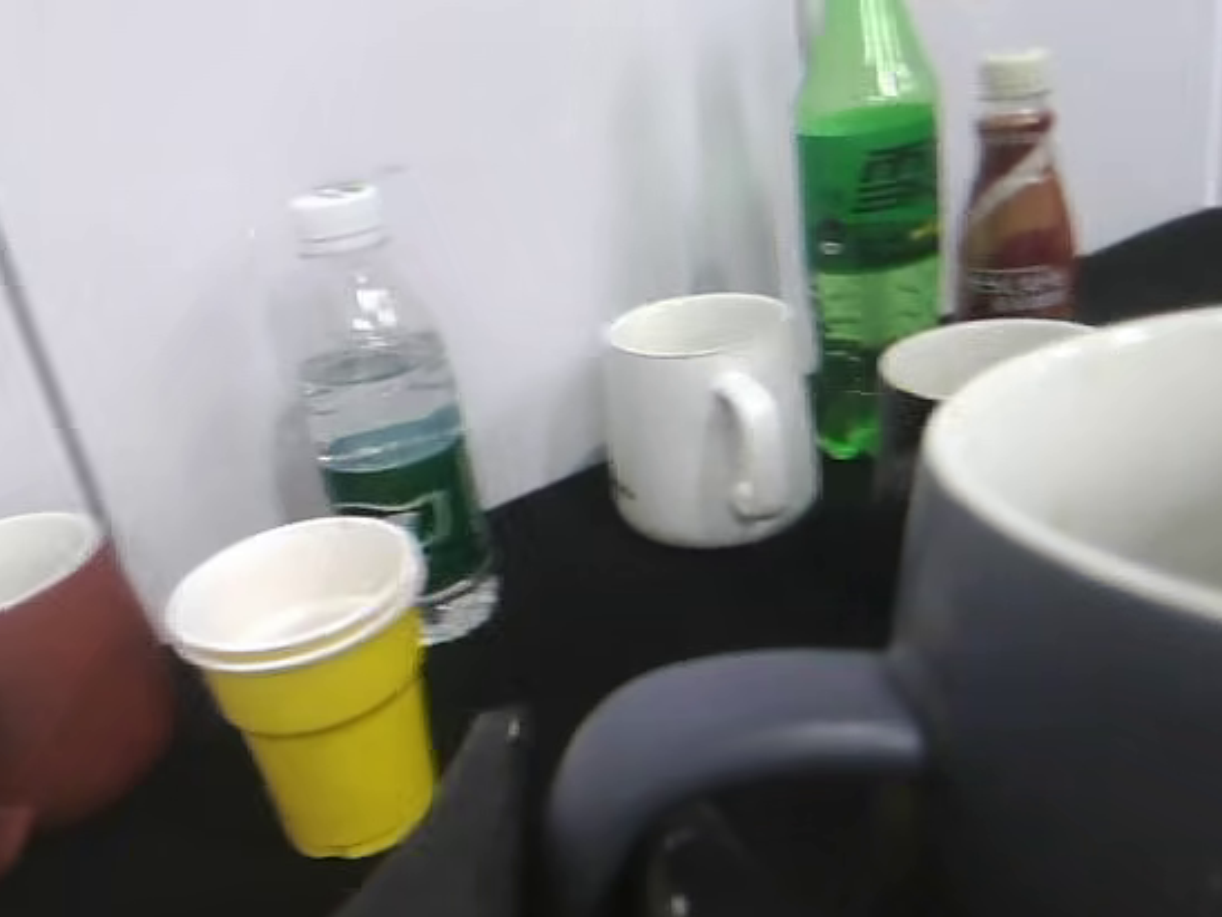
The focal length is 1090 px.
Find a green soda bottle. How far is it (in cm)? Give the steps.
Position in the image: (868, 224)
Edges: (805, 250), (938, 246)
Span in the image = sqrt((938 - 805)^2 + (250 - 246)^2) = 133 px
True span ≈ 5.5 cm
Distance = focal length * true span / span in the image = 1090 * 5.5 / 133 = 45.1 cm
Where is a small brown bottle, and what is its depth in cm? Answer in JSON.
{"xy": [1013, 188], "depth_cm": 51.7}
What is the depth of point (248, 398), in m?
0.447
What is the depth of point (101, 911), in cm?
31.8
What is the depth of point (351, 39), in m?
0.433
